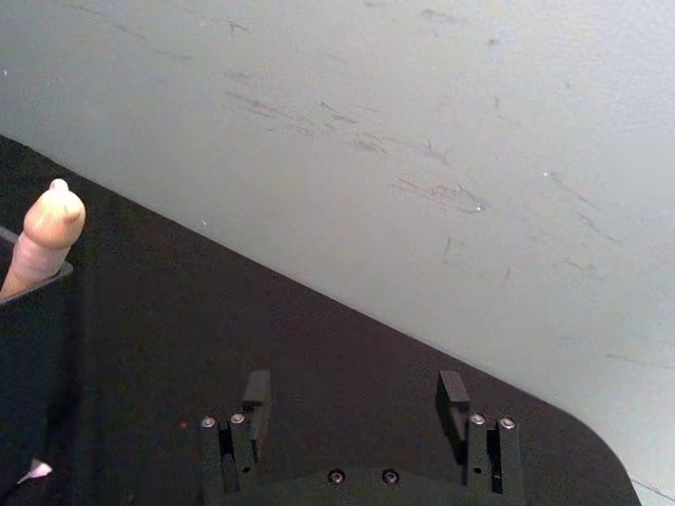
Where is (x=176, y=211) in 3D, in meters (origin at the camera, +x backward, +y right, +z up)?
(-0.481, -0.184, 0.049)

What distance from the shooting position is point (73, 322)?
308 mm

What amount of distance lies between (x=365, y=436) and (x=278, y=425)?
6.8 centimetres

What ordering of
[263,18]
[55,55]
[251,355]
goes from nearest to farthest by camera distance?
[251,355], [263,18], [55,55]

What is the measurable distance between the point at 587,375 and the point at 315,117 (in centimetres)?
37.0

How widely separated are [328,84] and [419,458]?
0.33 metres

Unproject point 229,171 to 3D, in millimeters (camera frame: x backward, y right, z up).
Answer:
(-444, -113, 88)

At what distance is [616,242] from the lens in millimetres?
358

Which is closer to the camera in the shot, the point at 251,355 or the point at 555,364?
the point at 251,355

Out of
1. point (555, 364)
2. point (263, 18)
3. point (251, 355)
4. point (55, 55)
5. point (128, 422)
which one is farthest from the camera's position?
point (55, 55)

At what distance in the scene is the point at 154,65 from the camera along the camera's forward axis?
16.75 inches

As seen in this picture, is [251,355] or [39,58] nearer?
[251,355]

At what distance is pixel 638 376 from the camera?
15.57 inches

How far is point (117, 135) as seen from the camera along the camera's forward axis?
467mm

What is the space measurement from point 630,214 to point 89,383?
1.428 ft

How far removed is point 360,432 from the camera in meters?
0.32

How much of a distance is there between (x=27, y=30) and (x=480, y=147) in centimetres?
49.5

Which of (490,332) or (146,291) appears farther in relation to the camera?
(490,332)

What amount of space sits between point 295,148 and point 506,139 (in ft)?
0.64

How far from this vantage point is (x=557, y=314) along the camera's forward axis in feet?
1.30

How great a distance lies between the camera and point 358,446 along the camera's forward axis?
30.8 centimetres

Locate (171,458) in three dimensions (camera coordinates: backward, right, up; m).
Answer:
(-0.257, -0.102, -0.128)

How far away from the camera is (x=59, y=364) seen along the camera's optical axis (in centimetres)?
27.8
